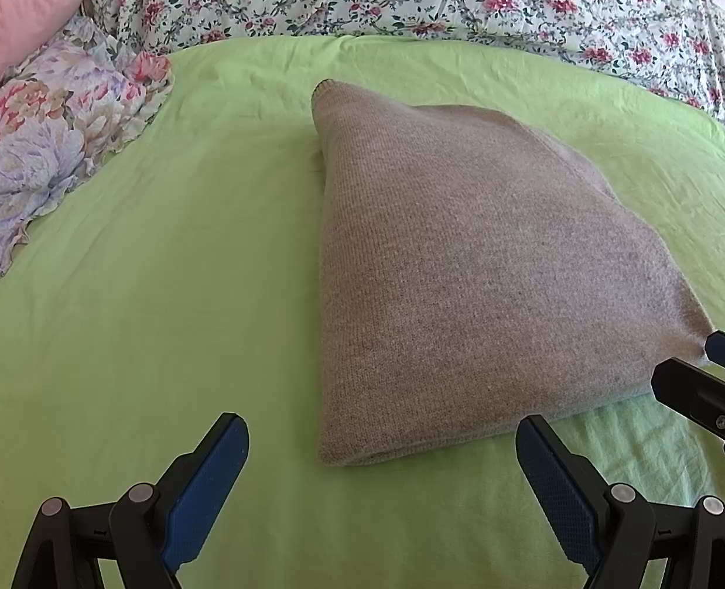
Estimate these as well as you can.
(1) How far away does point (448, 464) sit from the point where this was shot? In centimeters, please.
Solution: 13.9cm
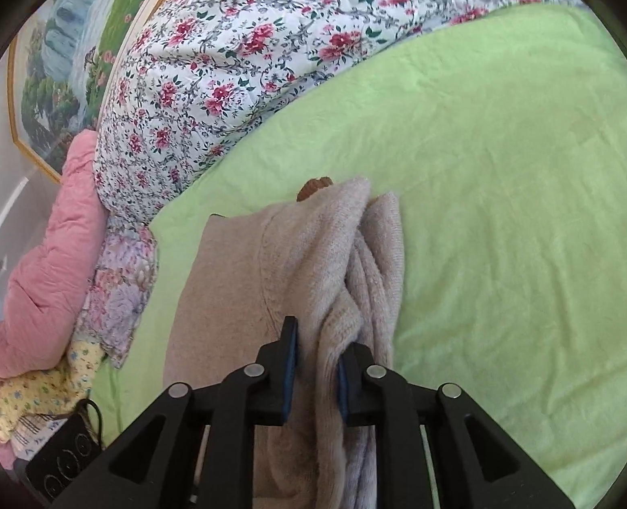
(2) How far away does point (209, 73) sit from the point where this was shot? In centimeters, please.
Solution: 25.6cm
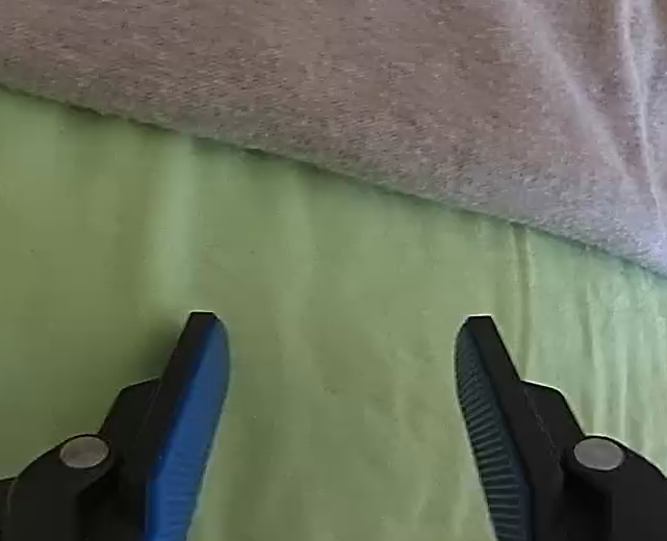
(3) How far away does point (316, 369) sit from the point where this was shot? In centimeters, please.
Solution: 14.0cm
